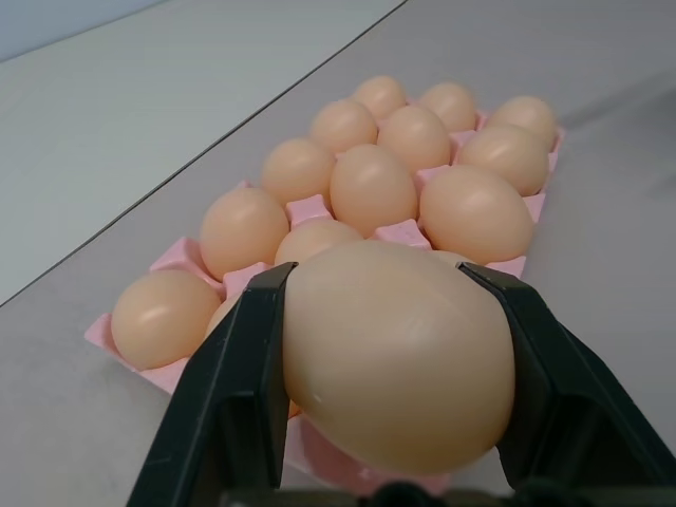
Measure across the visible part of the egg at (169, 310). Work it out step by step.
Real span ≈ 3.7 cm
Edge pixels: (123, 357), (200, 280)
Span in pixels = sqrt((200 - 123)^2 + (357 - 280)^2) = 109 px
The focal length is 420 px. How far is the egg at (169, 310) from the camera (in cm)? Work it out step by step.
Distance from the camera = focal length * real span / span in pixels = 420 * 3.7 / 109 = 14.3 cm
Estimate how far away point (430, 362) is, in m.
0.065
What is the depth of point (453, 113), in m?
0.242
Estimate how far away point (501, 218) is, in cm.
15.9
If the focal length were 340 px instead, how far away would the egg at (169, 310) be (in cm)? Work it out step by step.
Distance from the camera = focal length * real span / span in pixels = 340 * 3.7 / 109 = 11.5 cm
